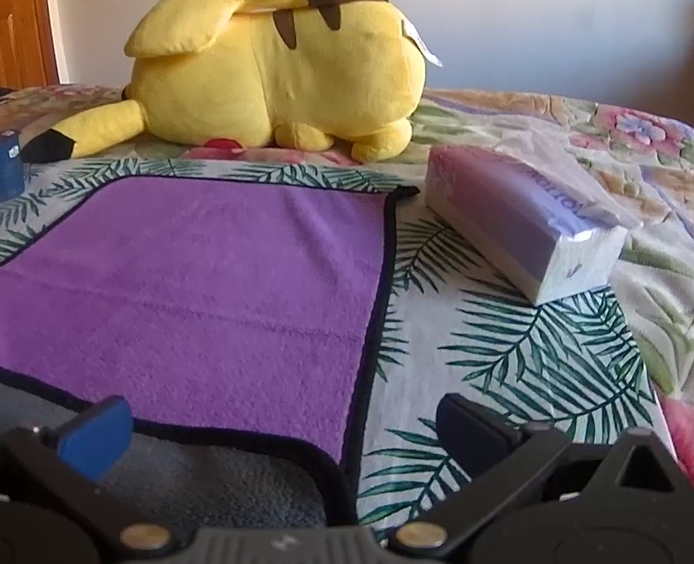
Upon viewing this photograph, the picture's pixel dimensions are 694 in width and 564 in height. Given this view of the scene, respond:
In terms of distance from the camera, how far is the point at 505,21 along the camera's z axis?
4.139 feet

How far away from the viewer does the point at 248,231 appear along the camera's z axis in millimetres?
340

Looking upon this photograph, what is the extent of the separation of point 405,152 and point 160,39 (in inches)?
12.70

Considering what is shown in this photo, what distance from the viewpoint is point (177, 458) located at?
0.172 metres

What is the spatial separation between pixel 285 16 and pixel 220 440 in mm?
504

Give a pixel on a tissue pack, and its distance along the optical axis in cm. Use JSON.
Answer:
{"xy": [531, 214], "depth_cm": 28.2}

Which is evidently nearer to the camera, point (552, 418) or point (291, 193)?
point (552, 418)

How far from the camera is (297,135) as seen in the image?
0.535 meters

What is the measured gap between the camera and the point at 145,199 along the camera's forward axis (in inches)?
14.93

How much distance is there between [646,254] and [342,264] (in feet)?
1.012

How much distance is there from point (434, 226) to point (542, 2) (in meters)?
1.299

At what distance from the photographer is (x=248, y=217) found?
1.174 feet

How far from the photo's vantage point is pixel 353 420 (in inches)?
8.25

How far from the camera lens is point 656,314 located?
0.320 metres

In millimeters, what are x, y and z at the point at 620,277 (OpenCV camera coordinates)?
(237, -4, 357)

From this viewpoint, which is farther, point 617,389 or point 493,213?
point 493,213

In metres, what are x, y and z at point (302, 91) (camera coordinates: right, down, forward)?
(-0.046, -0.219, 0.510)
